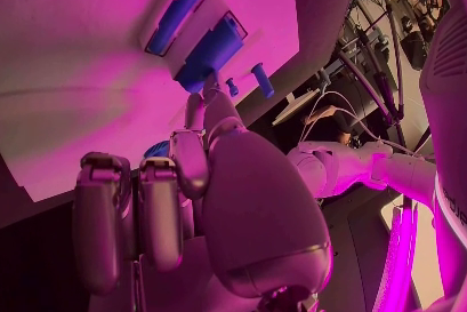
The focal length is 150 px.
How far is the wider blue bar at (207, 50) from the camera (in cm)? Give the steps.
True span ≈ 2.4 cm
Edge pixels: (198, 42), (222, 65)
Span in pixels = √((222 - 198)² + (65 - 42)²) = 33 px
Distance from the camera = focal length · true span / span in pixels = 150 · 2.4 / 33 = 10.9 cm
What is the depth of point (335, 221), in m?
2.091
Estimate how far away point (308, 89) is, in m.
1.418
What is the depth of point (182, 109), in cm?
22.0
